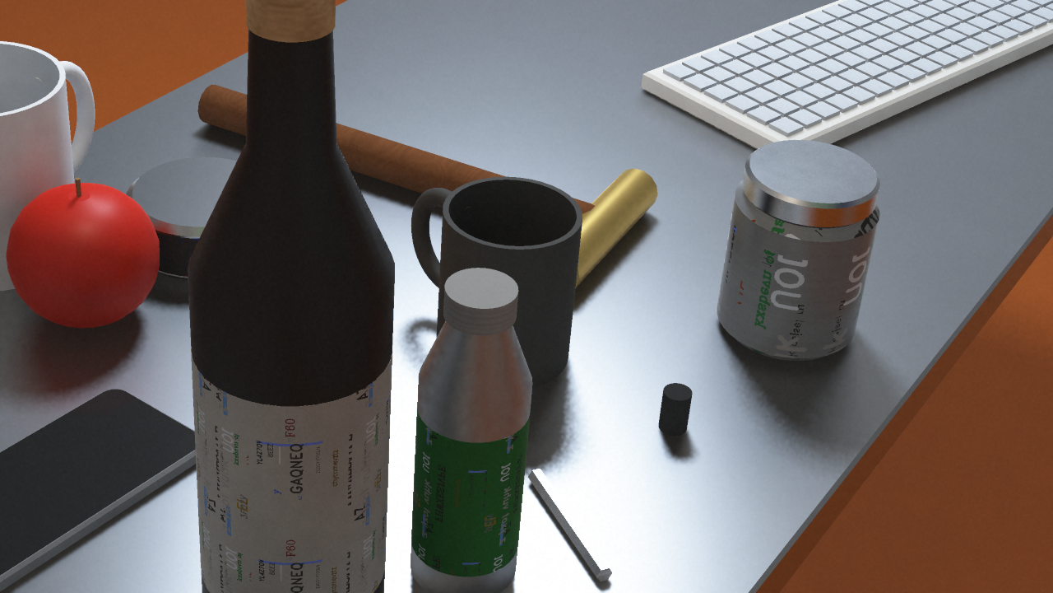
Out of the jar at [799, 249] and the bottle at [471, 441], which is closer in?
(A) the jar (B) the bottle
B

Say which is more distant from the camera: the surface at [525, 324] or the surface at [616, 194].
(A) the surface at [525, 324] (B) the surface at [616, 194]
B

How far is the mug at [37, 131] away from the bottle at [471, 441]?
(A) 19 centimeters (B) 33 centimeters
B

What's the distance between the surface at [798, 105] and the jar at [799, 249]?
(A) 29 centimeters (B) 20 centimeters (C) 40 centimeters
A

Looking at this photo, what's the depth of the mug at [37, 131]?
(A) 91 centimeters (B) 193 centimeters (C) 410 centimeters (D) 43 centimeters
A

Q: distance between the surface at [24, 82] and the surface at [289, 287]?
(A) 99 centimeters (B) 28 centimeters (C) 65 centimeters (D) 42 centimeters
D

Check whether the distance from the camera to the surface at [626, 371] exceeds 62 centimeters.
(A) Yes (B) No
A

